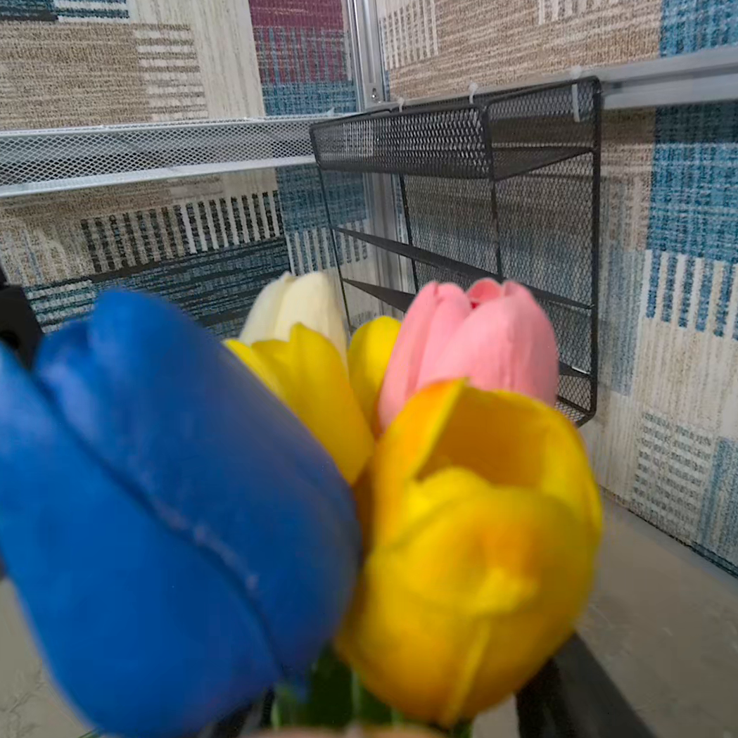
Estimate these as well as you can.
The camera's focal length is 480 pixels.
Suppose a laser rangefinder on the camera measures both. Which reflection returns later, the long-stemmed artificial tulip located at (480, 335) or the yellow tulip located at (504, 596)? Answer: the long-stemmed artificial tulip
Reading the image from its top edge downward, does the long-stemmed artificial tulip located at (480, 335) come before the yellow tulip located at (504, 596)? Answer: yes
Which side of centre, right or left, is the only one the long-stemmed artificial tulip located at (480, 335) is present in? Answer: right
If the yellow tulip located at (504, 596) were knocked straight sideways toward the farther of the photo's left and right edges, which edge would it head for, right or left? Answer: left
